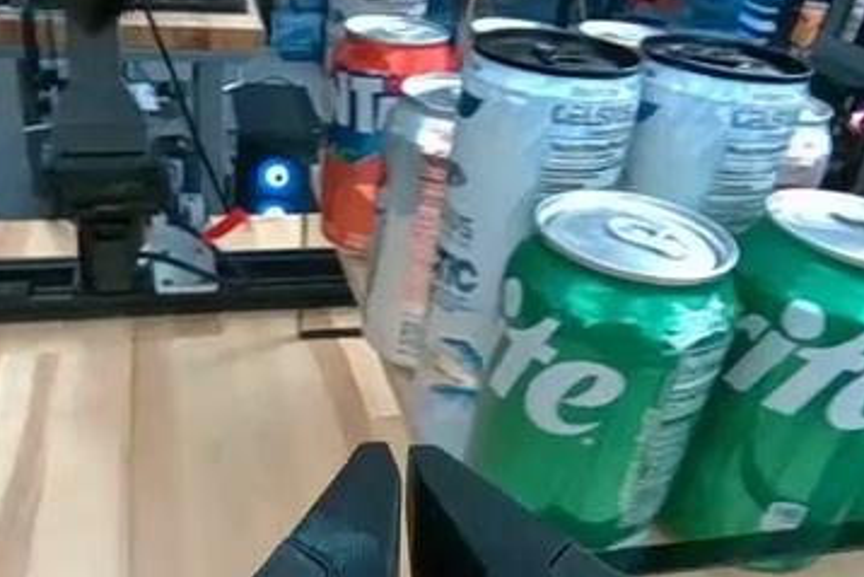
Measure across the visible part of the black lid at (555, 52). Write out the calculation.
Physical size ≈ 5.0 cm
Endpoints: (476, 41), (639, 64)
Size in pixels = √((639 - 476)² + (64 - 41)²) = 165 px
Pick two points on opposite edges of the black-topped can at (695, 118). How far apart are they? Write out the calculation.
Physical size ≈ 4.7 cm
Endpoints: (643, 98), (782, 152)
Size in pixels = √((782 - 643)² + (152 - 98)²) = 149 px
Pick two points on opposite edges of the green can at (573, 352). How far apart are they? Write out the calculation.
Physical size ≈ 5.8 cm
Endpoints: (503, 324), (702, 404)
Size in pixels = √((702 - 503)² + (404 - 324)²) = 214 px
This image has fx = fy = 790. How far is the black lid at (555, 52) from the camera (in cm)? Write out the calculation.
Distance from the camera = focal length × physical size / size in pixels = 790 × 5.0 / 165 = 23.9 cm
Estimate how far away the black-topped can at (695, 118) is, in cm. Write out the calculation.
Distance from the camera = focal length × physical size / size in pixels = 790 × 4.7 / 149 = 24.9 cm
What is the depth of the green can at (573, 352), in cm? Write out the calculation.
Distance from the camera = focal length × physical size / size in pixels = 790 × 5.8 / 214 = 21.4 cm
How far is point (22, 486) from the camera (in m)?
0.484
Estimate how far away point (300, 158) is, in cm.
203.1
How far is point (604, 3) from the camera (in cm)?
461.8
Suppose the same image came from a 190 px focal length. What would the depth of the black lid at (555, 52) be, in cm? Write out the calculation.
Distance from the camera = focal length × physical size / size in pixels = 190 × 5.0 / 165 = 5.8 cm
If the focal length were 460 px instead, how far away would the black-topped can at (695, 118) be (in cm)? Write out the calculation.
Distance from the camera = focal length × physical size / size in pixels = 460 × 4.7 / 149 = 14.5 cm
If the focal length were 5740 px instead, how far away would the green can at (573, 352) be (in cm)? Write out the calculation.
Distance from the camera = focal length × physical size / size in pixels = 5740 × 5.8 / 214 = 155.6 cm
